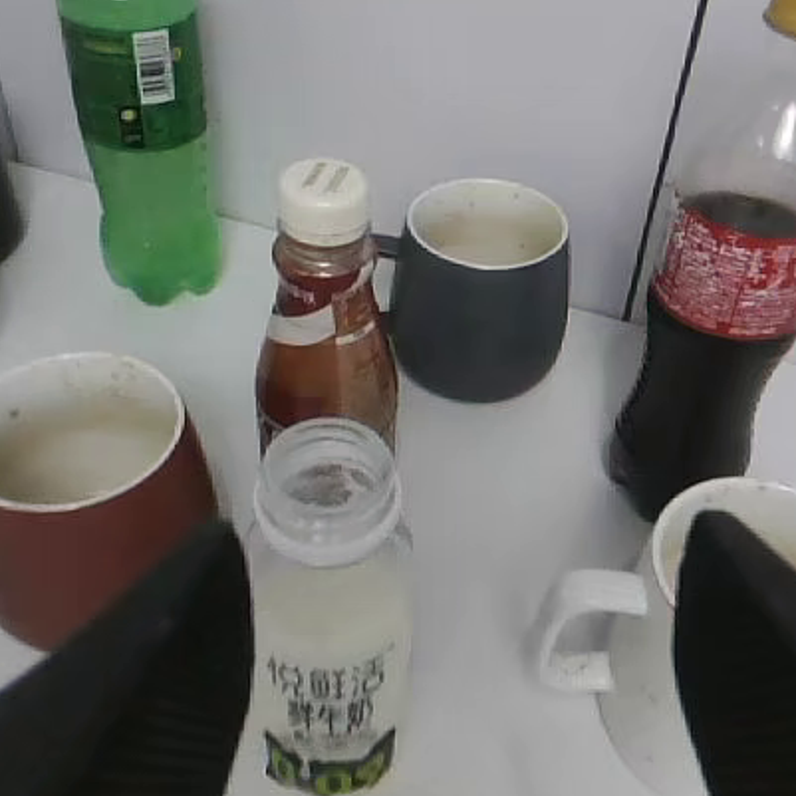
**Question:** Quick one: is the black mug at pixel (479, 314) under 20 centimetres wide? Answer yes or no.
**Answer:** Yes.

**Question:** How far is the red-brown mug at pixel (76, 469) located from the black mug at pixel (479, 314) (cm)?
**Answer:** 17.8 centimetres.

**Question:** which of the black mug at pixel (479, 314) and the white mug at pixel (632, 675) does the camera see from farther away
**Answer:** The black mug.

